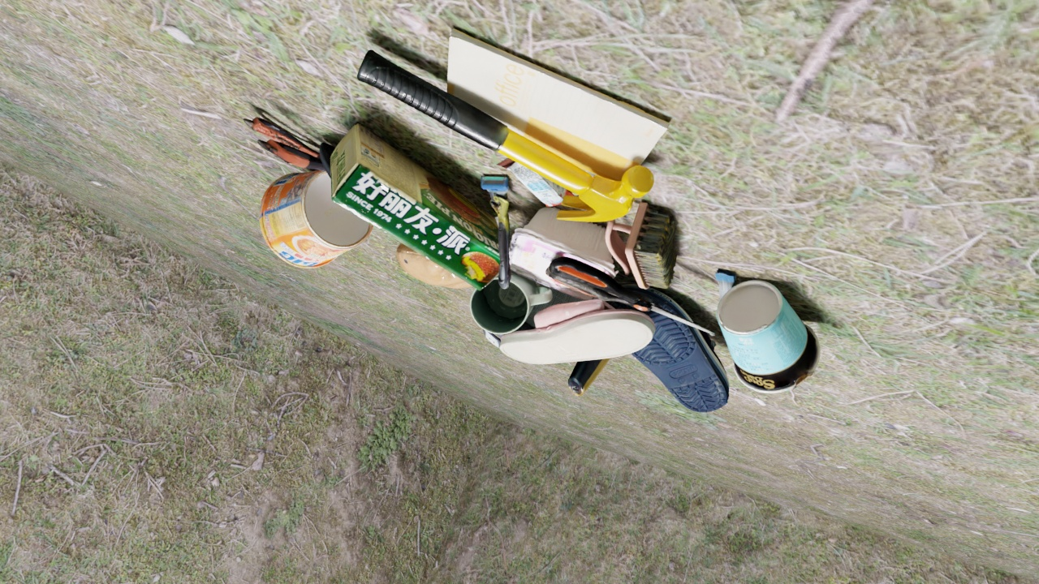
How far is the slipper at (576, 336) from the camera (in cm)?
106.3
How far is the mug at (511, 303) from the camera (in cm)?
107.6
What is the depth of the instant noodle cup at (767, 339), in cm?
91.5
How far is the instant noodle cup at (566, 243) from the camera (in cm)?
97.7
